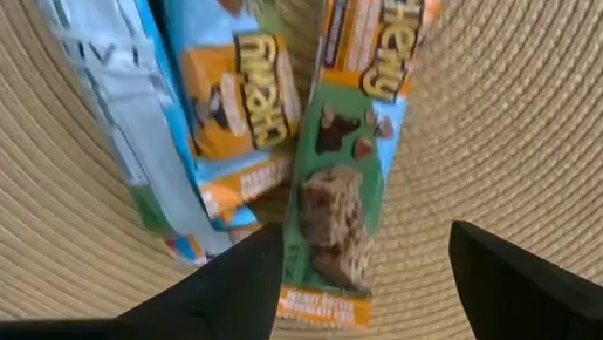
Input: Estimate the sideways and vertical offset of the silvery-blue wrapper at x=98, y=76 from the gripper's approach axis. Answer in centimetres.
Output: The gripper should go 7.2 cm left and 4.4 cm up.
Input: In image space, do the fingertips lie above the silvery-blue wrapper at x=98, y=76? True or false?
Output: False.
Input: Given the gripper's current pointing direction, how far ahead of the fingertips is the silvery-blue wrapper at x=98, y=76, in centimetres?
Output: About 0.7 cm.
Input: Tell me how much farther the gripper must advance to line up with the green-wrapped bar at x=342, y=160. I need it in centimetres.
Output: The green-wrapped bar at x=342, y=160 is 1.7 cm ahead.
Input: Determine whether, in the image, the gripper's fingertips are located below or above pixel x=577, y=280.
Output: In the image, the gripper's fingertips are above pixel x=577, y=280.
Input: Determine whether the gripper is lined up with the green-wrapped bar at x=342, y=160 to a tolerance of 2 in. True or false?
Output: True
